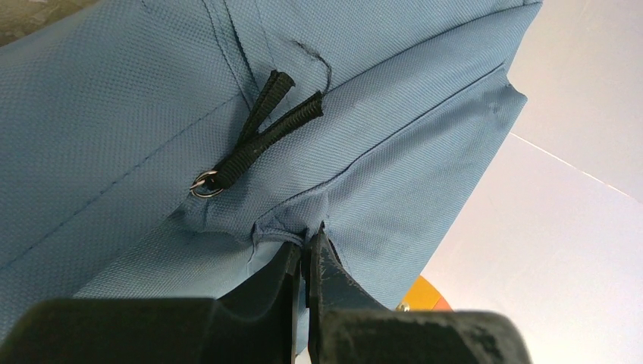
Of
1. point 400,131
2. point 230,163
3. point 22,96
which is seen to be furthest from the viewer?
point 400,131

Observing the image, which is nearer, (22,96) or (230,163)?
(22,96)

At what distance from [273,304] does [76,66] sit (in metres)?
0.085

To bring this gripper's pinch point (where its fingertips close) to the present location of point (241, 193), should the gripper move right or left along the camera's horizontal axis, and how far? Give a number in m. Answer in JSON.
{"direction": "left", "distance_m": 0.025}

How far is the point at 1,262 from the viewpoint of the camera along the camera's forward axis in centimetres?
8.6

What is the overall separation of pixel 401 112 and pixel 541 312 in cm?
76.3

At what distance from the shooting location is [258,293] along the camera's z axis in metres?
0.080

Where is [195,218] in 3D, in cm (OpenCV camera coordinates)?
(-4.8, 1.2, 11.8)

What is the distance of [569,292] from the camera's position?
0.701 metres

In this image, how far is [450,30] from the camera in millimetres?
172

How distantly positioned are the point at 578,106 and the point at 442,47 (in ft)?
1.903

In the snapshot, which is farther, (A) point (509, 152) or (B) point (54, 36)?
(A) point (509, 152)

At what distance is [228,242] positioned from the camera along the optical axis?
128 mm

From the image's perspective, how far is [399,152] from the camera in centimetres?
17.0

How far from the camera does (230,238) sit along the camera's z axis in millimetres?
128

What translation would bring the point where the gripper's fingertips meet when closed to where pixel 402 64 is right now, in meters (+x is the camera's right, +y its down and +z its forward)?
(0.044, -0.084, 0.009)

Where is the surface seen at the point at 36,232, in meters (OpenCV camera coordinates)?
(-0.081, 0.013, 0.090)

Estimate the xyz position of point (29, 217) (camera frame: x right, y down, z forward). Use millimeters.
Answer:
(-81, 9, 88)

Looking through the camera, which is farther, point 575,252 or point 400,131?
point 575,252

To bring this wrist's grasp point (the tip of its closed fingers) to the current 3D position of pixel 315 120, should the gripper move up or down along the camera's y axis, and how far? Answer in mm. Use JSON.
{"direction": "up", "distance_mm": 52}

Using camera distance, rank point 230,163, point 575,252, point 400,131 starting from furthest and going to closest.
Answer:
point 575,252 → point 400,131 → point 230,163

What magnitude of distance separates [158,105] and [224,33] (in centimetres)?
3.3

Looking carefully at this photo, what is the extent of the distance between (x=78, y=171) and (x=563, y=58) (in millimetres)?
654

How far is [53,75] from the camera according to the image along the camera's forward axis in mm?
88

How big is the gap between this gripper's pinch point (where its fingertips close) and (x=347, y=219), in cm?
2.5

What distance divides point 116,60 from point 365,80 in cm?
9.7

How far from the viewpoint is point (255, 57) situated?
0.381 feet
